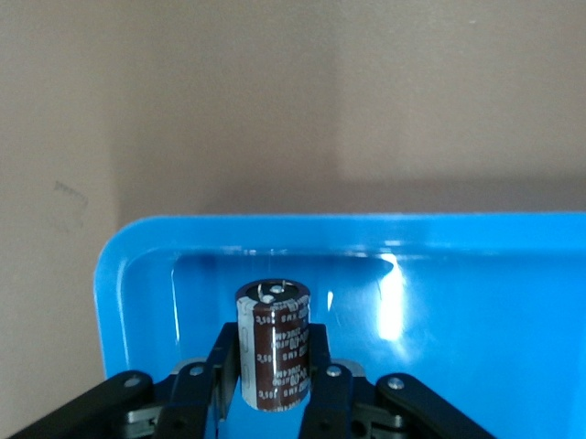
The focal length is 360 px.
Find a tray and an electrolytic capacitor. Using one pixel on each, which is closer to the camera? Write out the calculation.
Tray: at (137, 247), depth ~ 15.2 cm
Electrolytic capacitor: at (274, 346), depth ~ 13.1 cm
Depths: 13.1 < 15.2
Answer: electrolytic capacitor
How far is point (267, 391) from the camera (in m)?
0.136
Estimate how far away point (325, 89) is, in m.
0.163
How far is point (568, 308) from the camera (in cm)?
16.7
